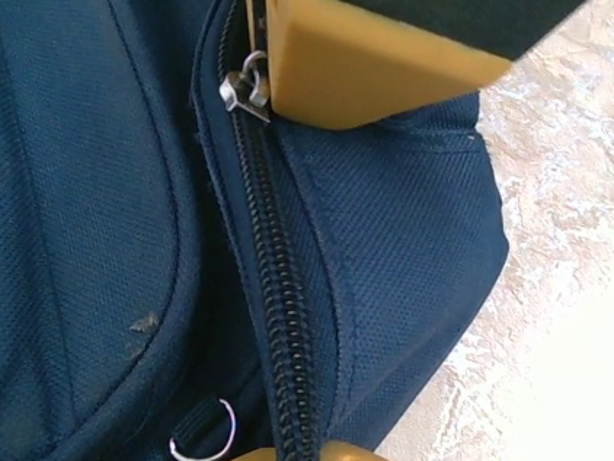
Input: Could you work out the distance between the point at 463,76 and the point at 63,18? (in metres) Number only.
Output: 0.102
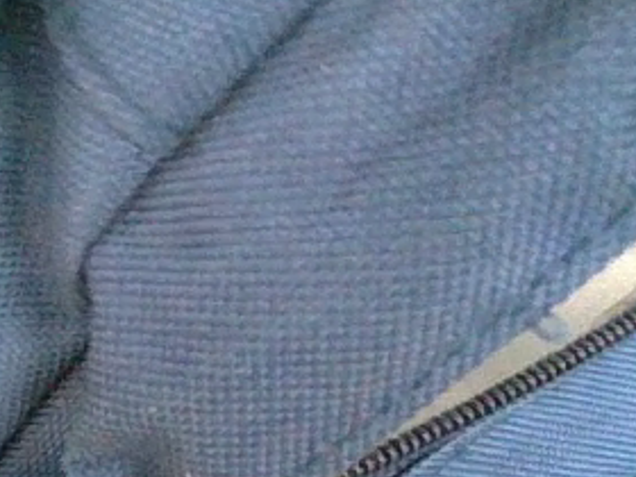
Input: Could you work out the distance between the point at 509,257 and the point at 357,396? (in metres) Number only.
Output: 0.016
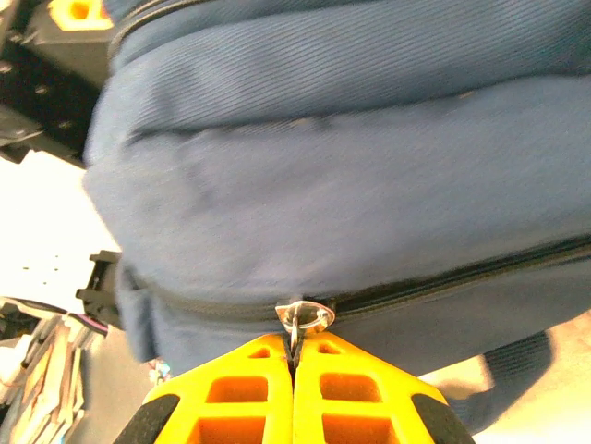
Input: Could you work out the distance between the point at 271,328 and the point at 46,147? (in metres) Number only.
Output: 0.148
